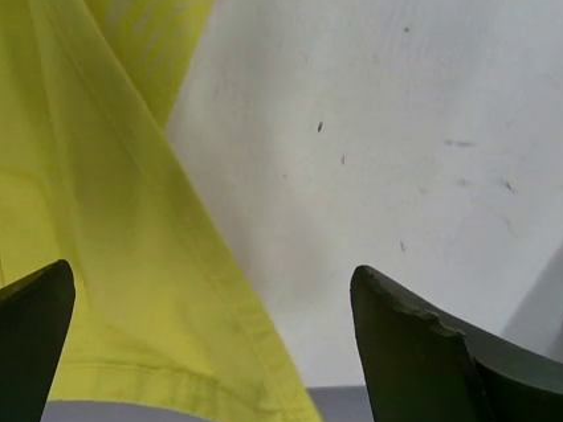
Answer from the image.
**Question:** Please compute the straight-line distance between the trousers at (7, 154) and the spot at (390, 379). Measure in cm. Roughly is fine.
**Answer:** roughly 17 cm

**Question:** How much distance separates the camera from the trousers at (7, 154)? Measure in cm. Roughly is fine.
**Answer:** About 20 cm from the camera.

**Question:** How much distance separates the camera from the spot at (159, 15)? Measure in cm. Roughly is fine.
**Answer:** Roughly 18 cm from the viewpoint.

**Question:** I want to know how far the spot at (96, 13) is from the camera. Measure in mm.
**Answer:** Estimated at 177 mm.

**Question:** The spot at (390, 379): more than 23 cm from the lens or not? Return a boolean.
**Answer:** false

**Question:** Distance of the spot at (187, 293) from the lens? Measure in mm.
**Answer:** About 194 mm.

